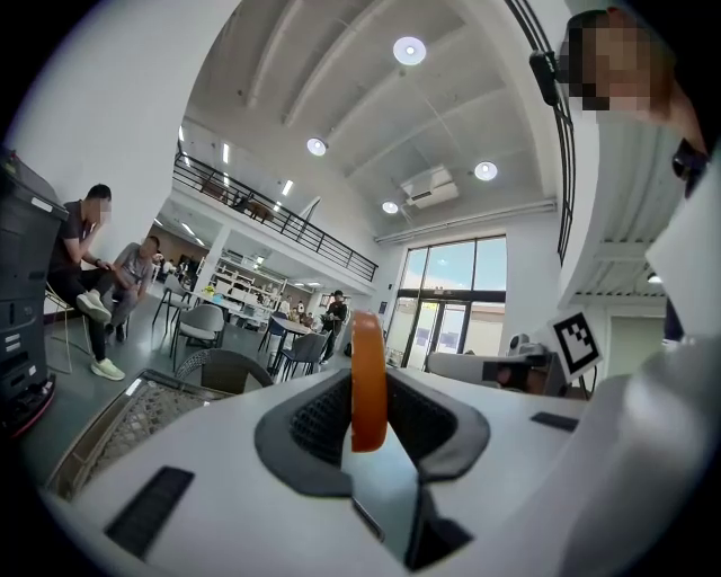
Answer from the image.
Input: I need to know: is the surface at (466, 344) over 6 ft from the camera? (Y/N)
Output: Y
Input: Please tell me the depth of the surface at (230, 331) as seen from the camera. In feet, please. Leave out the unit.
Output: 10.2
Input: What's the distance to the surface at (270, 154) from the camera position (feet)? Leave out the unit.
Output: 12.9
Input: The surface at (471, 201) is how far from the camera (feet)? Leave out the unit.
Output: 14.1
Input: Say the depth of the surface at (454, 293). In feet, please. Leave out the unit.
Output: 14.7
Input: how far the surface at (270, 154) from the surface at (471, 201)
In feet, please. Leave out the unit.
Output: 20.3
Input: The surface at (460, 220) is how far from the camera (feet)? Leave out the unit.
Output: 14.3
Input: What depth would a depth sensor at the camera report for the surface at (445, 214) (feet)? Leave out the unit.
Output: 15.9
